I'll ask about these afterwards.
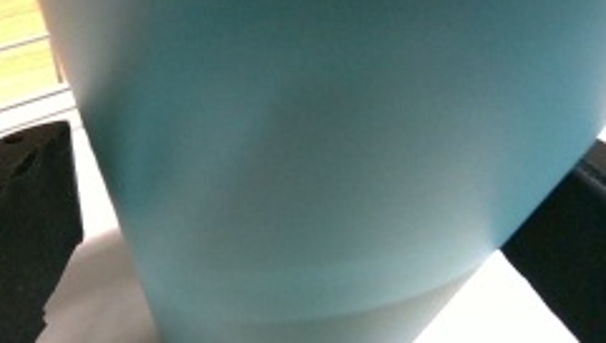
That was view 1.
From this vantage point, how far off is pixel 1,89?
I'd say 0.193 m.
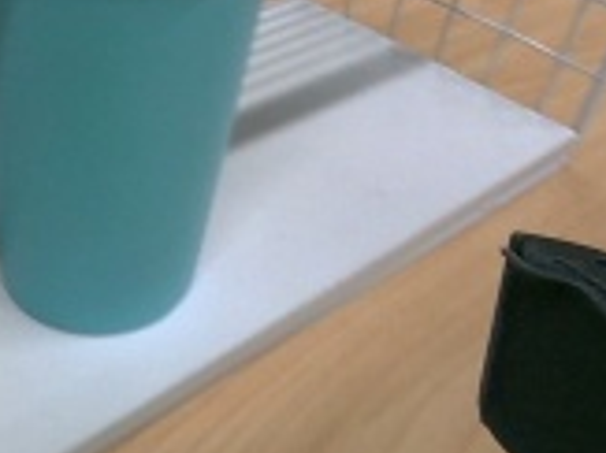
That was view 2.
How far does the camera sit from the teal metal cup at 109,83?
Around 0.180 m.
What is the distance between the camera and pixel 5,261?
Depth: 0.229 m.
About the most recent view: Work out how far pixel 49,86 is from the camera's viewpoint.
Its depth is about 0.178 m.
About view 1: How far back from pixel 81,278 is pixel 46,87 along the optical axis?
Roughly 0.057 m.
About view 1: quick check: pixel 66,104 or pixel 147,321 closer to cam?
The closer one is pixel 147,321.
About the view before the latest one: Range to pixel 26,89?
0.194 m.
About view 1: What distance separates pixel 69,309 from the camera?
I'd estimate 0.133 m.
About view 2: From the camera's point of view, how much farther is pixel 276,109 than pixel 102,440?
Pixel 276,109 sits 0.143 m further back.
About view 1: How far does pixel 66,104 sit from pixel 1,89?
They're about 0.027 m apart.
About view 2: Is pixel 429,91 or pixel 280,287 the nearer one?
Pixel 280,287 sits closer.
